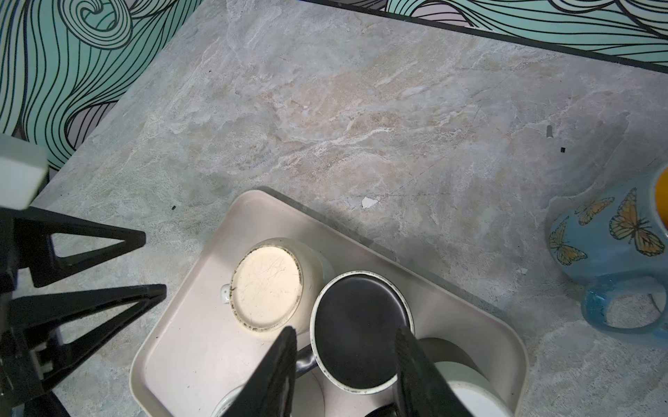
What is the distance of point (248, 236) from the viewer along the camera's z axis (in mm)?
324

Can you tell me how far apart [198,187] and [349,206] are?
0.247 meters

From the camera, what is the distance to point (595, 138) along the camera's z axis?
0.949ft

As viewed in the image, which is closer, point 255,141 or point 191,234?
point 191,234

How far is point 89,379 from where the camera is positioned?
0.988 ft

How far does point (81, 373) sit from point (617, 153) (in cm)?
71.8

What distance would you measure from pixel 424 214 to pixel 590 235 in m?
0.145

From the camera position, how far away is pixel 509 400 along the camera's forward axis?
220 mm

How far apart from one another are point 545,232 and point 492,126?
14.1 centimetres

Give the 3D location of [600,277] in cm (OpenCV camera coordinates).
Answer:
(22.8, 6.0, 20.8)

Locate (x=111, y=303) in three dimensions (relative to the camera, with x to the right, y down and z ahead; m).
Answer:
(-0.165, 0.065, 0.166)

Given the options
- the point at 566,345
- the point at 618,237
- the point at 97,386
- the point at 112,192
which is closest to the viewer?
the point at 618,237

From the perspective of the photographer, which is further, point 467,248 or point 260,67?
point 260,67

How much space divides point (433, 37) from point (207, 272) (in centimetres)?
48.2

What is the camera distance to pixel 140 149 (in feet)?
1.383

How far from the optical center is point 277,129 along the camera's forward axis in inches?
15.02

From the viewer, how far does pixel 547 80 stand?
0.326m

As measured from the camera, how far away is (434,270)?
273 mm

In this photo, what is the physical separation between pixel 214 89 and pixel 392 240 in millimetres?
415

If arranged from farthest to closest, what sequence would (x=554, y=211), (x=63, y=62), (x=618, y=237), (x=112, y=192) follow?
(x=63, y=62) → (x=112, y=192) → (x=554, y=211) → (x=618, y=237)

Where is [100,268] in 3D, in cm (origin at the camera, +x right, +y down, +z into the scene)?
(-36.6, 8.9, 35.3)

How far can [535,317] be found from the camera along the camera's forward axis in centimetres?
24.2
